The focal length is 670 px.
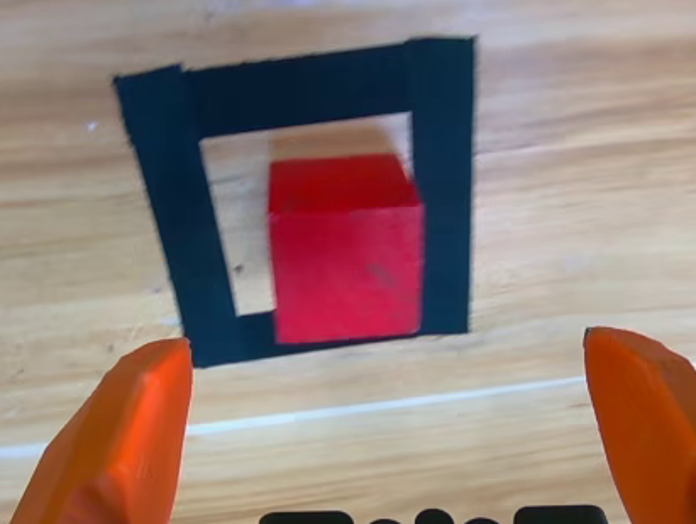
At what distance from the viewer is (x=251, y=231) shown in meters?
0.22

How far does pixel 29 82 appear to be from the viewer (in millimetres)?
189

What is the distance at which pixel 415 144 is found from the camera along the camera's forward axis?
20.7 centimetres

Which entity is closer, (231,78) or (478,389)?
(231,78)

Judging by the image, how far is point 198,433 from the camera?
255mm

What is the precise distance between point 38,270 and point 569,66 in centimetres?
17.7

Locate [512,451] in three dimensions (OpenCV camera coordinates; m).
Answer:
(0.069, 0.080, 0.274)

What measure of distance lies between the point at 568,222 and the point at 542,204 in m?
0.01

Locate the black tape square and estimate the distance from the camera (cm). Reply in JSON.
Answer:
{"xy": [168, 161], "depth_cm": 20.3}

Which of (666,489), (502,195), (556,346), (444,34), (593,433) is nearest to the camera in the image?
(666,489)

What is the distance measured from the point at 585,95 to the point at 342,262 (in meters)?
0.09

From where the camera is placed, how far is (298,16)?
0.19 metres

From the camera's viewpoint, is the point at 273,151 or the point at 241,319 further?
the point at 241,319

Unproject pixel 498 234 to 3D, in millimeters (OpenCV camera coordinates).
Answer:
(50, -9, 224)

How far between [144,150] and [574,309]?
0.16 metres

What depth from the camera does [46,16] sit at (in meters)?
0.18

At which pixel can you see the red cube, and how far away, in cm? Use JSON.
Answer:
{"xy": [341, 245], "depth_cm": 17.4}

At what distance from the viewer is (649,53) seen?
0.655 feet

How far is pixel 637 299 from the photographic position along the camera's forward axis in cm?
24.2
